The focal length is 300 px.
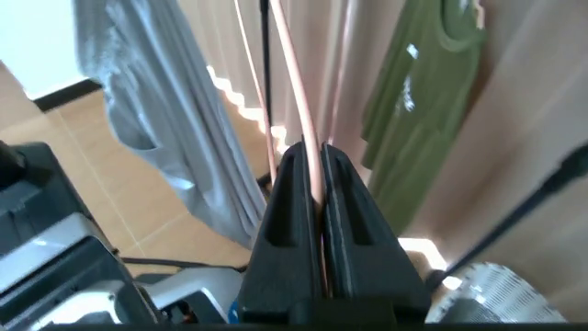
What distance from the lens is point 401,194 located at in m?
0.473

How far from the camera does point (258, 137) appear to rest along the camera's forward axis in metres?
1.420

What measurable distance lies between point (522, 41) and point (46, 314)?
0.815 meters

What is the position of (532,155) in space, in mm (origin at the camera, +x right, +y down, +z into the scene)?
(492, -21, 602)

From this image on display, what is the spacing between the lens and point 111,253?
42.3cm

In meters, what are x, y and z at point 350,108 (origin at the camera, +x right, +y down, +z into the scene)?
(0.178, -0.176, 0.915)

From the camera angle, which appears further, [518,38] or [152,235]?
[152,235]

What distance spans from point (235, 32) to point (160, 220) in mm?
806

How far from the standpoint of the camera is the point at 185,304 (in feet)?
2.528

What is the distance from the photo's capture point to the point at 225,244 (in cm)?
114.9

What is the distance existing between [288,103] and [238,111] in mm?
492

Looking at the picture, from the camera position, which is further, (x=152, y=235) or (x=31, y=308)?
(x=152, y=235)

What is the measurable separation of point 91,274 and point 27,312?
0.078 metres

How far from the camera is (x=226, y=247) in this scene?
113.9cm

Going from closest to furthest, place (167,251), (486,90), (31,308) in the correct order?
(31,308) → (486,90) → (167,251)

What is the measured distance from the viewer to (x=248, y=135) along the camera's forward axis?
1422 mm

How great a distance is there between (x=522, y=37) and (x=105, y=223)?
4.769ft

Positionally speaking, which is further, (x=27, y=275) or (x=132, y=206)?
(x=132, y=206)

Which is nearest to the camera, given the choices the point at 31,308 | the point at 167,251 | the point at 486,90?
the point at 31,308

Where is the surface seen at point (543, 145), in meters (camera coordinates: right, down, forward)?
(0.491, -0.040, 0.574)

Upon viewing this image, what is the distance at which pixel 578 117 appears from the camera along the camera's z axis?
50.4 centimetres

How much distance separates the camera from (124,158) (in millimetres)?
1434

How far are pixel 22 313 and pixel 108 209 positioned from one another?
3.280ft
